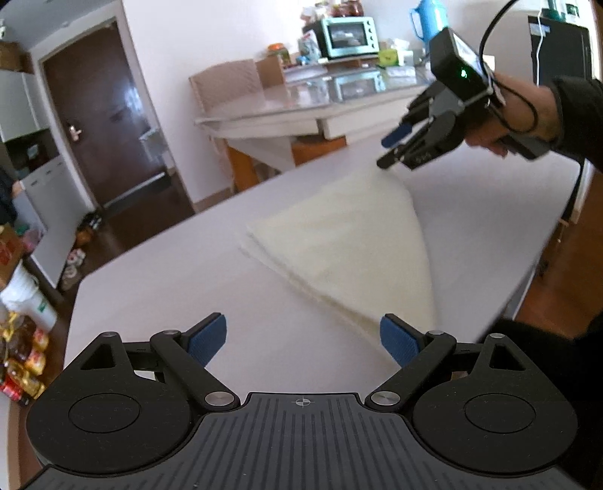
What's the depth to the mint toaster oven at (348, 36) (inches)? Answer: About 61.4 inches.
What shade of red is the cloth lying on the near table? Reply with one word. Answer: Cream
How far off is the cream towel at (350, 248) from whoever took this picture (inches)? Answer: About 10.8 inches.
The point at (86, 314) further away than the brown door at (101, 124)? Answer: No.
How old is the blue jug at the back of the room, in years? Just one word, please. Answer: Unknown
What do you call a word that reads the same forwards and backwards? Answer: A palindrome
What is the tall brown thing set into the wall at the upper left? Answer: It is a door.
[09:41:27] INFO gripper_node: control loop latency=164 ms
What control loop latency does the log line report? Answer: The log reports a control loop latency of 164 ms.
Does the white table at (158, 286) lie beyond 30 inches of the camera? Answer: No.
